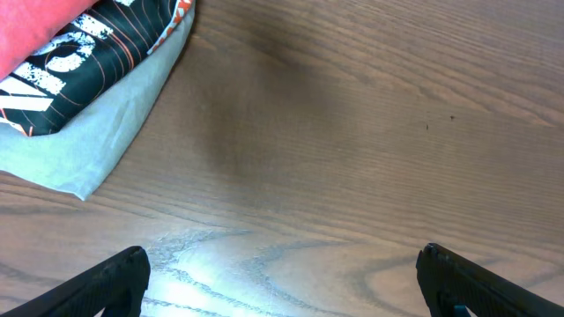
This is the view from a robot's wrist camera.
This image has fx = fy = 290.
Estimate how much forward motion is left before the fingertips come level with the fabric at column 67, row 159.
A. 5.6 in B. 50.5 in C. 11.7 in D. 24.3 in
A. 5.6 in
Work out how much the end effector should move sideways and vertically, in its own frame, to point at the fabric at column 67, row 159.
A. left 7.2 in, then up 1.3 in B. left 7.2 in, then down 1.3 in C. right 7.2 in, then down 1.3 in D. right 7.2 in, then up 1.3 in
B. left 7.2 in, then down 1.3 in
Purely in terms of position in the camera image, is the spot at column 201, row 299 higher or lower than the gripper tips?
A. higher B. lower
B. lower
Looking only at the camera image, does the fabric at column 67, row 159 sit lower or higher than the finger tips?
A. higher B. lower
A. higher
